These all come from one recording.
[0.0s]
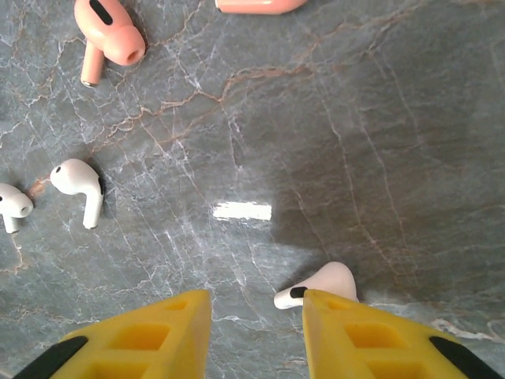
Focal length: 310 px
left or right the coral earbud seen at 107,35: left
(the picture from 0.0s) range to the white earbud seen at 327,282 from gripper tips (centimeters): 2
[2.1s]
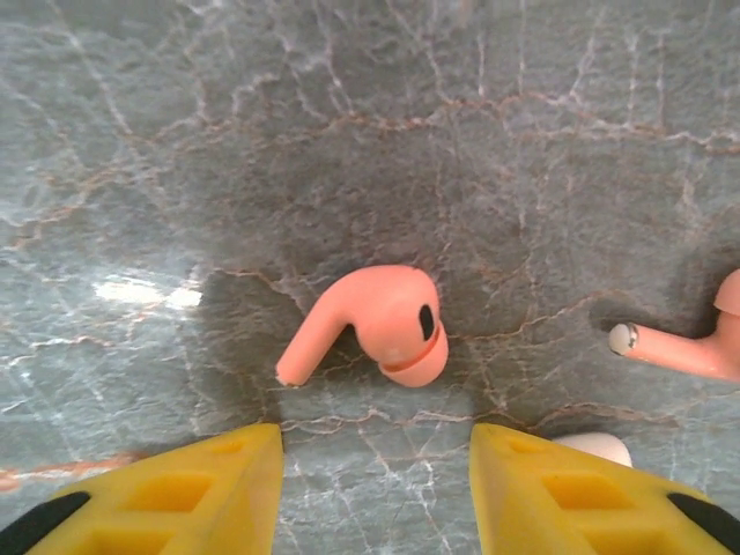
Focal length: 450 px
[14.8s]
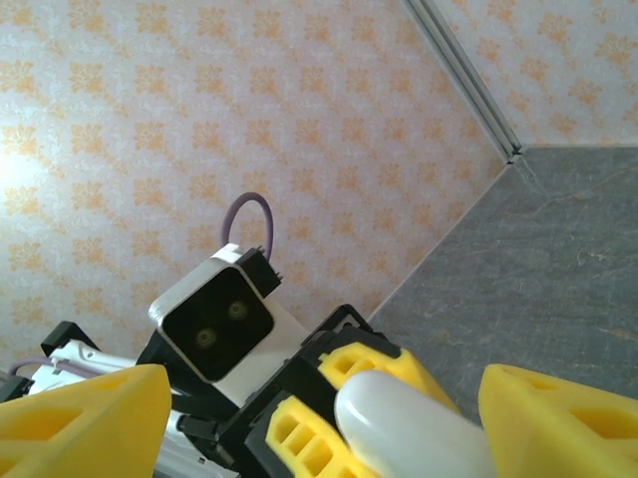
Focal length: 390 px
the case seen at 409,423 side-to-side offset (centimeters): 2 right
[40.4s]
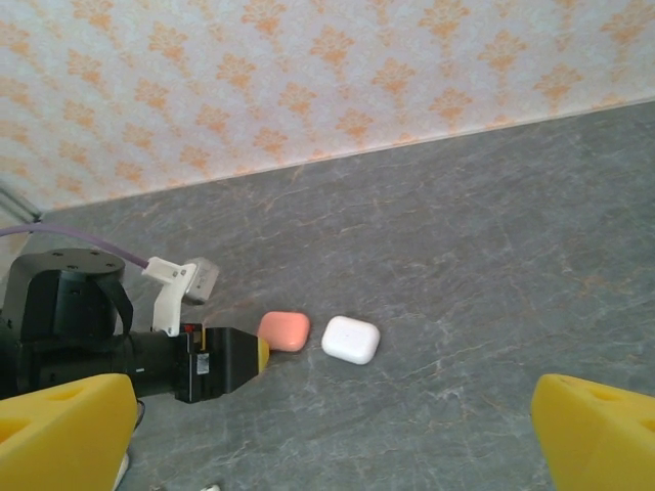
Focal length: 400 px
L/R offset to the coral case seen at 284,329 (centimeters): 5 left
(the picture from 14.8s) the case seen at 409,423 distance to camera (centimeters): 10
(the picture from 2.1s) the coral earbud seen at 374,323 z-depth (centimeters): 7
